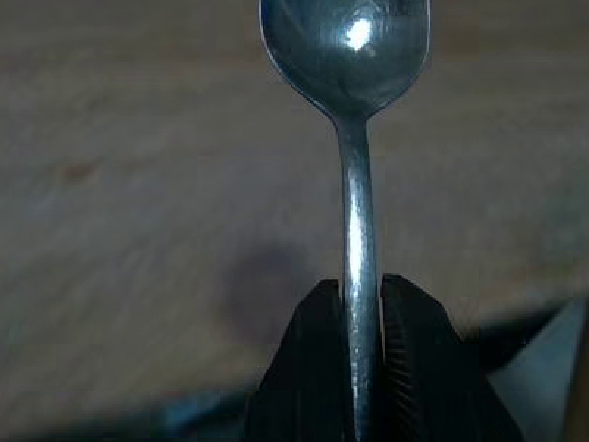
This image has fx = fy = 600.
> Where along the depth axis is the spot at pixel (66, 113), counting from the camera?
33.0 centimeters
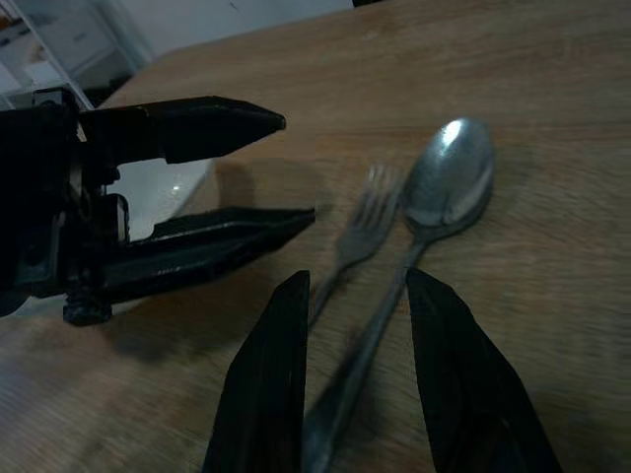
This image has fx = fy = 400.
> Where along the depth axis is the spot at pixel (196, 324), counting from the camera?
19.9 centimeters
